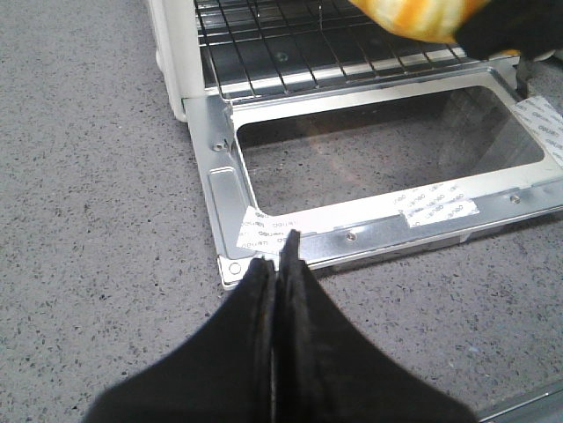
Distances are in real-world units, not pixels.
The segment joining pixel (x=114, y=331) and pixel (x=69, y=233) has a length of 8.5 cm.
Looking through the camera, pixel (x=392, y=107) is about 40.4 cm away.
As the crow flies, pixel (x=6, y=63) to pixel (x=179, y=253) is 29.4 cm.
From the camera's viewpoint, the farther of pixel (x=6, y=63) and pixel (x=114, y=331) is pixel (x=6, y=63).
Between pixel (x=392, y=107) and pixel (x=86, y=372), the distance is 32.1 cm.
